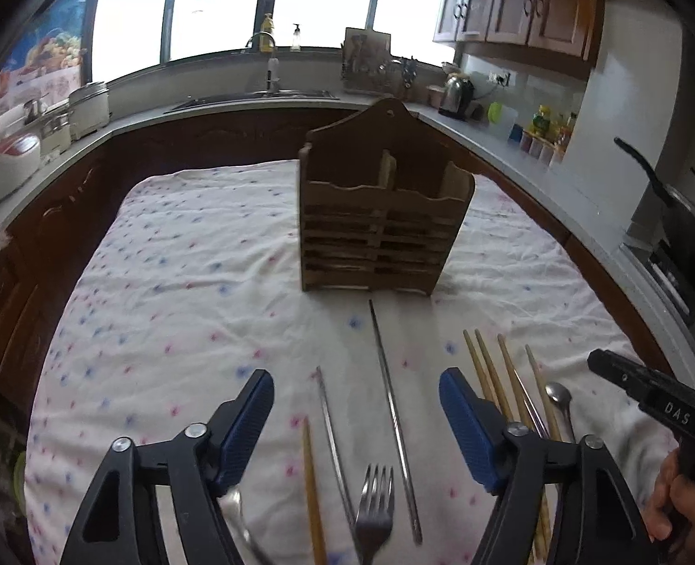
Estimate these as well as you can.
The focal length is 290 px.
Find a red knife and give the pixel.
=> I'd need a view that shows the red knife, and this one doesn't.
Where in the image can you see a spoon?
=> (560, 398)
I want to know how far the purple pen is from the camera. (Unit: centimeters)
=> I can't answer that: there isn't a purple pen in the photo.
Give the pixel coordinates of the slatted wooden utensil caddy.
=> (382, 227)
Locate a fork and estimate the distance from the camera (centimeters).
=> (375, 496), 15.4 centimetres
